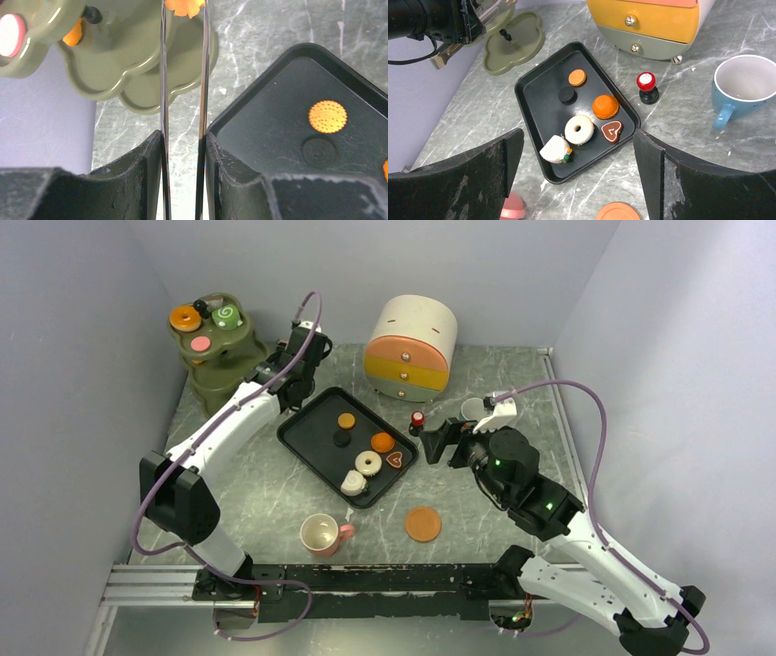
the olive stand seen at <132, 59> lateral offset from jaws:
8.2 centimetres to the left
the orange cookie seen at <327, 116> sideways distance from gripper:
20.3 centimetres to the right
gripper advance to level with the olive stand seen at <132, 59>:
15.3 centimetres
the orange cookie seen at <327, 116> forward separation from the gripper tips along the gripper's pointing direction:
9.8 centimetres
